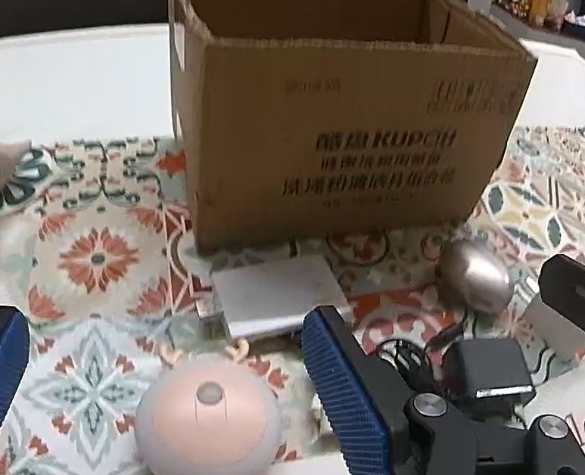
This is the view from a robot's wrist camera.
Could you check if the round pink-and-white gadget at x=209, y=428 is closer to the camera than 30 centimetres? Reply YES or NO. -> YES
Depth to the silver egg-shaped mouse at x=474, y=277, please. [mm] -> It's 296 millimetres away.
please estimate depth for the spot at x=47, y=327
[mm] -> The spot at x=47, y=327 sits about 243 millimetres away.
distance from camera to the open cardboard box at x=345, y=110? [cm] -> The open cardboard box at x=345, y=110 sits about 25.0 centimetres away.
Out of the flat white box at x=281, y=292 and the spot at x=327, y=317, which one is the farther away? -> I think the flat white box at x=281, y=292.
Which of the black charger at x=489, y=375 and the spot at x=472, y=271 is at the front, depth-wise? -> The black charger at x=489, y=375 is nearer.
